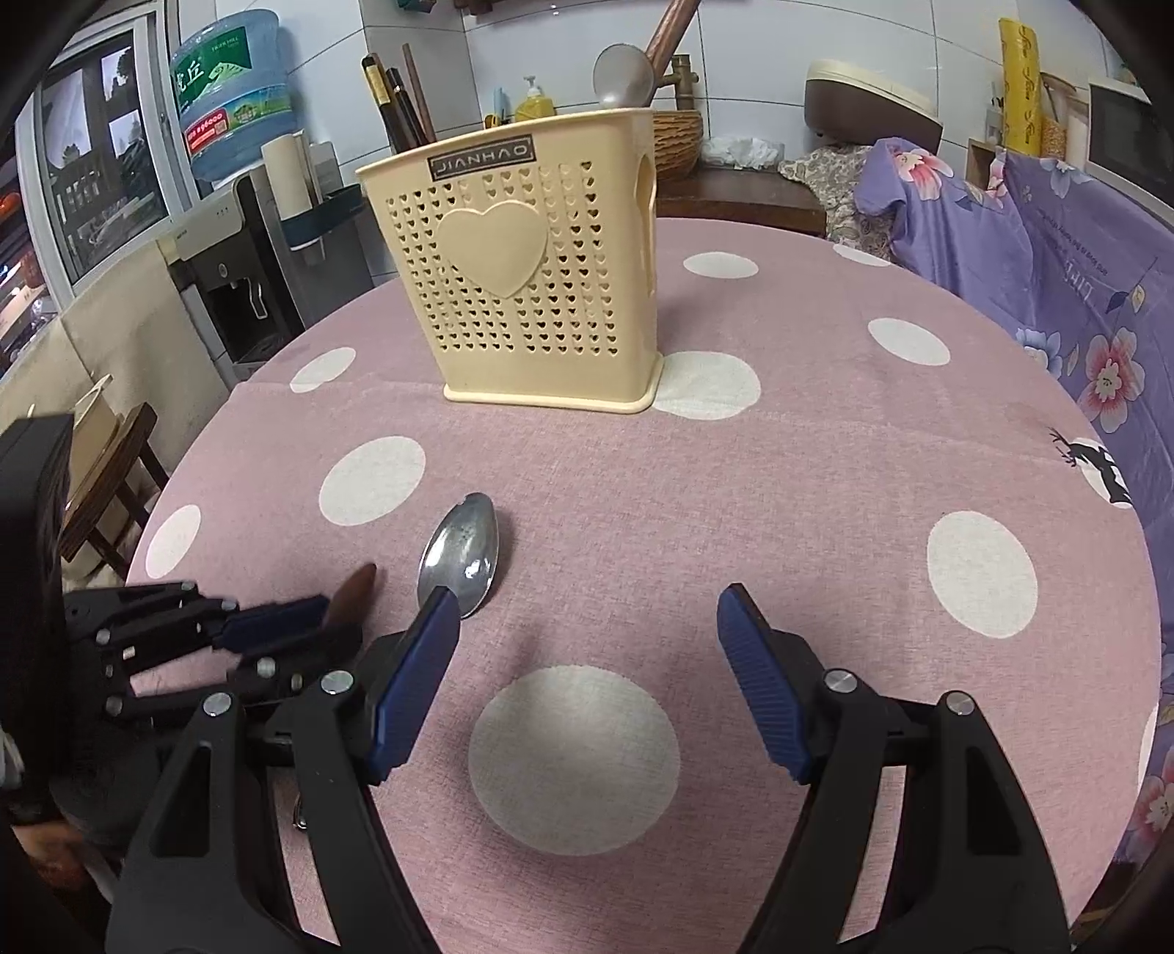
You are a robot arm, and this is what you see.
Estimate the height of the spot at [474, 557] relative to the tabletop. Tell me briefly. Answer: Measured up from the tabletop, the spot at [474, 557] is at 1.6 cm.
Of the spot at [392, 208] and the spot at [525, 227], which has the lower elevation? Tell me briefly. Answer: The one that's lower is the spot at [525, 227].
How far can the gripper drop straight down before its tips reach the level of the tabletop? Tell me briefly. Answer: To bring its tips level with the tabletop, the hand must descend 3.6 cm.
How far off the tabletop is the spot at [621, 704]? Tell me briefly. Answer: Relative to the tabletop, the height of the spot at [621, 704] is 0.0 cm.
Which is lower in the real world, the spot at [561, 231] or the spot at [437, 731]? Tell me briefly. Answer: Of the spot at [561, 231] and the spot at [437, 731], the spot at [437, 731] is lower.
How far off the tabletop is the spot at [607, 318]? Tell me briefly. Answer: Relative to the tabletop, the height of the spot at [607, 318] is 5.6 cm.
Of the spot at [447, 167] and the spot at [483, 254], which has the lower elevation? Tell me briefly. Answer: The one that's lower is the spot at [483, 254].
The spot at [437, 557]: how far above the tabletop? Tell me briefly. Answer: Relative to the tabletop, the height of the spot at [437, 557] is 1.8 cm.
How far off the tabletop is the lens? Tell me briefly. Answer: The lens's height over the tabletop is 15.4 cm.
